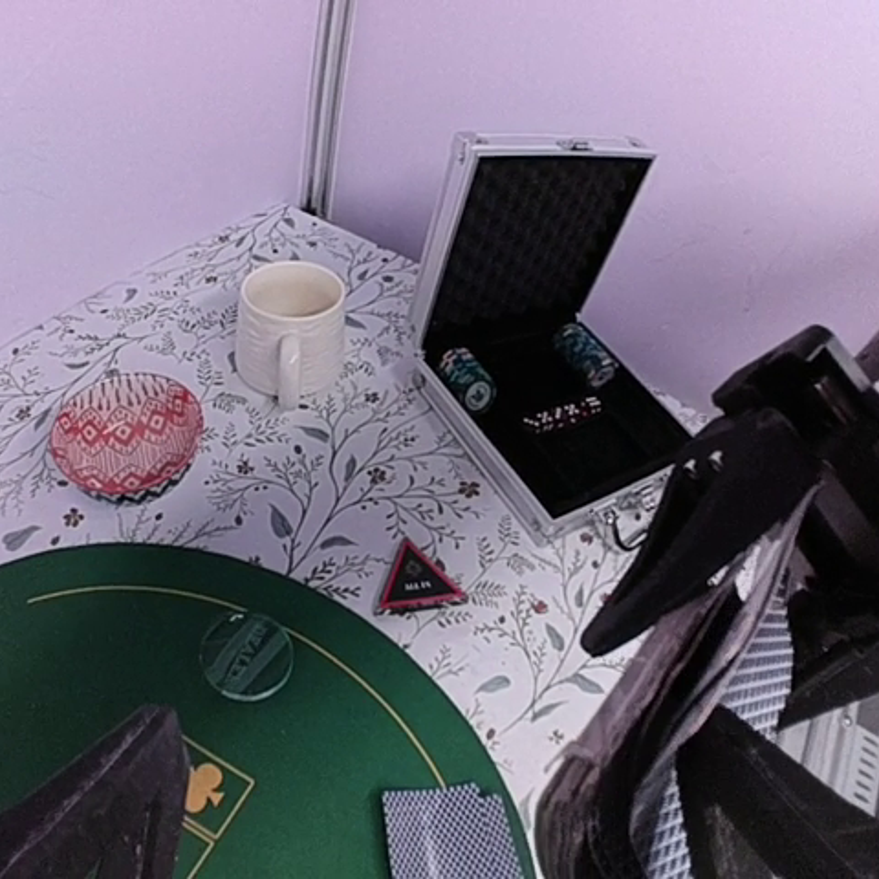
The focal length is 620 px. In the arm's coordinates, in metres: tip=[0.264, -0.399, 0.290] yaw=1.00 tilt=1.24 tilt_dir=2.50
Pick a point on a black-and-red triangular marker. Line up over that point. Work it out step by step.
Black-and-red triangular marker: at (418, 585)
Going straight down, the gripper lands at: (333, 873)
Gap right in the image ≈ 0.044 m
Gap up in the image ≈ 0.200 m
Image right, in the arm's axes = (cos(yaw), sin(yaw)) = (cos(1.00), sin(1.00)) = (0.540, 0.841)
Image up, in the arm's axes = (-sin(yaw), cos(yaw)) = (-0.841, 0.540)
Move = gap right * image right + gap up * image up = 0.044 * (0.540, 0.841) + 0.200 * (-0.841, 0.540) = (-0.144, 0.145) m
Goal = tip + move = (0.264, -0.399) + (-0.144, 0.145) = (0.120, -0.254) m
Length of the move = sqrt((-0.144)^2 + 0.145^2) = 0.204 m
Lined up before the move (within 0.02 m)? 0.204 >= 0.02, so no
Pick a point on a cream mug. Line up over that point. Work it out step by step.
Cream mug: at (292, 321)
Going straight down, the gripper lands at: (333, 873)
Gap right in the image ≈ -0.075 m
Gap up in the image ≈ 0.372 m
Image right, in the arm's axes = (cos(yaw), sin(yaw)) = (cos(1.00), sin(1.00)) = (0.540, 0.841)
Image up, in the arm's axes = (-sin(yaw), cos(yaw)) = (-0.841, 0.540)
Move = gap right * image right + gap up * image up = -0.075 * (0.540, 0.841) + 0.372 * (-0.841, 0.540) = (-0.353, 0.138) m
Goal = tip + move = (0.264, -0.399) + (-0.353, 0.138) = (-0.089, -0.261) m
Length of the move = sqrt((-0.353)^2 + 0.138^2) = 0.379 m
Lined up before the move (within 0.02 m)? 0.379 >= 0.02, so no
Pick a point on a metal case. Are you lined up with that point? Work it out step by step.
Metal case: at (469, 147)
Going straight down, the gripper lands at: (333, 873)
Gap right in the image ≈ 0.034 m
Gap up in the image ≈ 0.408 m
Image right, in the arm's axes = (cos(yaw), sin(yaw)) = (cos(1.00), sin(1.00)) = (0.540, 0.841)
Image up, in the arm's axes = (-sin(yaw), cos(yaw)) = (-0.841, 0.540)
Move = gap right * image right + gap up * image up = 0.034 * (0.540, 0.841) + 0.408 * (-0.841, 0.540) = (-0.325, 0.249) m
Goal = tip + move = (0.264, -0.399) + (-0.325, 0.249) = (-0.061, -0.150) m
Length of the move = sqrt((-0.325)^2 + 0.249^2) = 0.409 m
Lined up (within 0.02 m)? 0.409 >= 0.02, so no
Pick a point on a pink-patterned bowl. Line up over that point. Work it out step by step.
Pink-patterned bowl: at (125, 438)
Going straight down, the gripper lands at: (333, 873)
Gap right in the image ≈ -0.196 m
Gap up in the image ≈ 0.291 m
Image right, in the arm's axes = (cos(yaw), sin(yaw)) = (cos(1.00), sin(1.00)) = (0.540, 0.841)
Image up, in the arm's axes = (-sin(yaw), cos(yaw)) = (-0.841, 0.540)
Move = gap right * image right + gap up * image up = -0.196 * (0.540, 0.841) + 0.291 * (-0.841, 0.540) = (-0.351, -0.008) m
Goal = tip + move = (0.264, -0.399) + (-0.351, -0.008) = (-0.087, -0.407) m
Length of the move = sqrt((-0.351)^2 + (-0.008)^2) = 0.351 m
Lined up before the move (within 0.02 m)? 0.351 >= 0.02, so no
